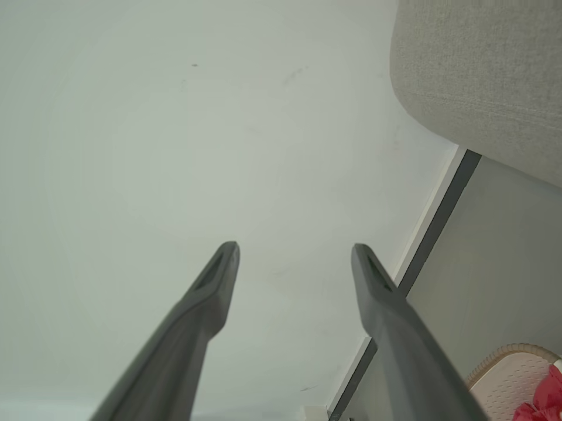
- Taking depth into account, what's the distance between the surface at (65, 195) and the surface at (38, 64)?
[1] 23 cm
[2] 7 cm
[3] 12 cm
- 1
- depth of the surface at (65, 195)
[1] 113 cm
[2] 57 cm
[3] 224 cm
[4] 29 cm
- 2
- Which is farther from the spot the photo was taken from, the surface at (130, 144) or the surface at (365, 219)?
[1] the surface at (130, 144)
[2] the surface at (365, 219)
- 2
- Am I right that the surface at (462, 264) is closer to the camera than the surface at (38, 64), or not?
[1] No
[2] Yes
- 1
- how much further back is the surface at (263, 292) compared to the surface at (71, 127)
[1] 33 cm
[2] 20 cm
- 2
